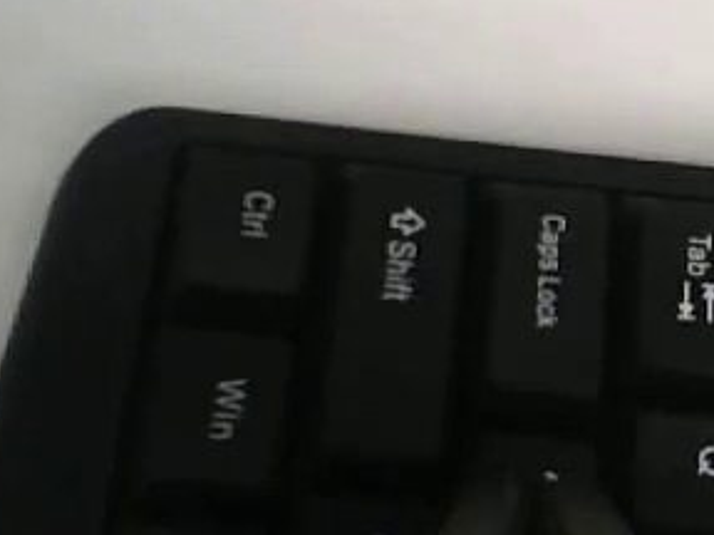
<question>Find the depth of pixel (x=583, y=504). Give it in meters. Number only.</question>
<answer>0.107</answer>
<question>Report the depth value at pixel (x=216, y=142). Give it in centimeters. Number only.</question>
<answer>16.4</answer>
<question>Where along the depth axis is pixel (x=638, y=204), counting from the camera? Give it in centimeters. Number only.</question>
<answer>15.8</answer>
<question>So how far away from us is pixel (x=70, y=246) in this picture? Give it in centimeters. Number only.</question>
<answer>16.1</answer>
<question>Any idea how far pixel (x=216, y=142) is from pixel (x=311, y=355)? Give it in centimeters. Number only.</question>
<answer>3.2</answer>
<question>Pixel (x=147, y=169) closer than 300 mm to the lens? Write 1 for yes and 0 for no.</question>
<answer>1</answer>
